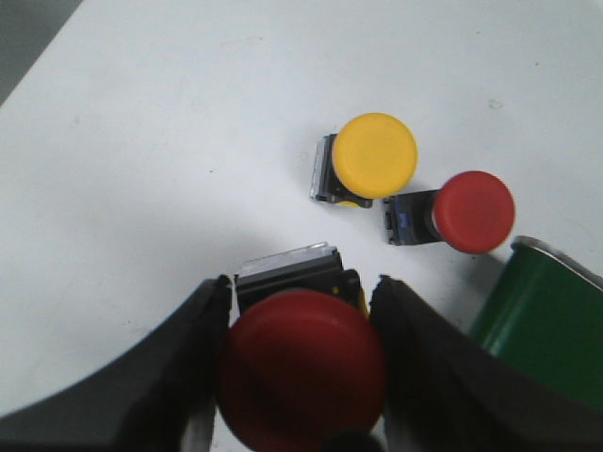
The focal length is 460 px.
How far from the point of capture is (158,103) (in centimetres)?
26.6

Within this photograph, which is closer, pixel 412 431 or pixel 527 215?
pixel 412 431

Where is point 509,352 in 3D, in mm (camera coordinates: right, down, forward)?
(95, 68, 213)

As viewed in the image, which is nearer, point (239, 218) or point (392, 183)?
point (392, 183)

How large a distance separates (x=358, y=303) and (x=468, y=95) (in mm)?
207

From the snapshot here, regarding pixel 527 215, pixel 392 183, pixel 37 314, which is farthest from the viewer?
pixel 527 215

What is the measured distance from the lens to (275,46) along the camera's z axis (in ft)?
0.912

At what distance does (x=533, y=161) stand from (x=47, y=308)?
30.1 centimetres

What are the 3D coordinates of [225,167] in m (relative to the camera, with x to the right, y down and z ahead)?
(-0.045, -0.022, 0.269)

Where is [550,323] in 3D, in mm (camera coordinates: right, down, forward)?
(116, 55, 217)

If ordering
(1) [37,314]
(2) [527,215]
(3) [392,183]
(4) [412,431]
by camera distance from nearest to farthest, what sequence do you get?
(4) [412,431], (3) [392,183], (1) [37,314], (2) [527,215]

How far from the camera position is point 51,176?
0.254 metres

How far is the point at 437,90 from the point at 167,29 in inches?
6.59

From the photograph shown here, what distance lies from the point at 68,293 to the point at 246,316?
0.609ft

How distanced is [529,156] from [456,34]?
0.091m

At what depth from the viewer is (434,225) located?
217 mm

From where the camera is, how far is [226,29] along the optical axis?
0.274 m

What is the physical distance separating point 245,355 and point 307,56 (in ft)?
0.712

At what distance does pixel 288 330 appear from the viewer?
0.102 meters

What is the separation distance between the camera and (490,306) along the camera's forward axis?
223 millimetres

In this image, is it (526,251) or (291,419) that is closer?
(291,419)

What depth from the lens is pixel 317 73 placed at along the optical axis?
11.06 inches

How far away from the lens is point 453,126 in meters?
0.292
